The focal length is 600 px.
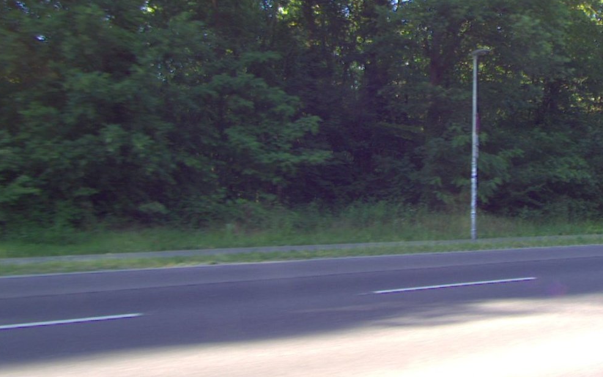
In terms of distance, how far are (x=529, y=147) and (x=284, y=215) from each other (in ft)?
38.4

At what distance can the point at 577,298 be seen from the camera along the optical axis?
7.25 meters

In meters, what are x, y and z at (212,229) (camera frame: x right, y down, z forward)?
(-2.29, 1.01, 15.69)

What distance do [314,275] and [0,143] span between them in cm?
993

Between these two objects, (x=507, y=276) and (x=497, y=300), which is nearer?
(x=497, y=300)

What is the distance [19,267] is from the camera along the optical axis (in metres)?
9.16

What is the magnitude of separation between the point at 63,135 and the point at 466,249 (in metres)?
9.38

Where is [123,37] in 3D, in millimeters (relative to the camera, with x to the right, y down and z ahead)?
(-4515, -3674, 15485)

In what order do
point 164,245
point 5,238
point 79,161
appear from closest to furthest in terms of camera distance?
1. point 164,245
2. point 5,238
3. point 79,161

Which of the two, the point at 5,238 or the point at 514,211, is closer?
the point at 5,238

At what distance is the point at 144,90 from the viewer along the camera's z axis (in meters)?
14.6

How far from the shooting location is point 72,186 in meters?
14.5

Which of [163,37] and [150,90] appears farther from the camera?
[150,90]

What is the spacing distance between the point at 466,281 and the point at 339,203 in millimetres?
11875

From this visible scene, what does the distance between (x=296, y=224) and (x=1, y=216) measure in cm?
727

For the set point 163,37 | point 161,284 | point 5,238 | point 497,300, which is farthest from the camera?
point 163,37

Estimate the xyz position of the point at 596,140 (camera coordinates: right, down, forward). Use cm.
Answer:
(1263, -198, 2516)

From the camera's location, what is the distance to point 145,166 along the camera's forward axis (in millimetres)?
14348

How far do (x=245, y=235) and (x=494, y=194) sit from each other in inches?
442

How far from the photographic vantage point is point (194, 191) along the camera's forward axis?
17050mm

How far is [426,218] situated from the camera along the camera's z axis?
18.8m

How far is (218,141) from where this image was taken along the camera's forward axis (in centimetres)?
1815

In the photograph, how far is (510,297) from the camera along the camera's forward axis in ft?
23.7
